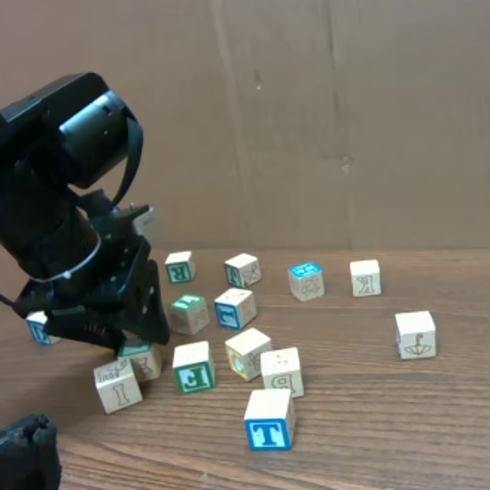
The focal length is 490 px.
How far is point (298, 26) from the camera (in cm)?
54.7
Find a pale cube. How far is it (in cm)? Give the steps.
Position in the image: (413, 323)
Endpoints: (416, 312), (416, 358)
Apparent size = 358 - 312 = 46 px
Real size: about 3.9 cm
Distance from the camera = focal length * real size / apparent size = 490 * 3.9 / 46 = 41.5 cm
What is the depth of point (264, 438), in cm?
33.7
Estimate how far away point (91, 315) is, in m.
0.379
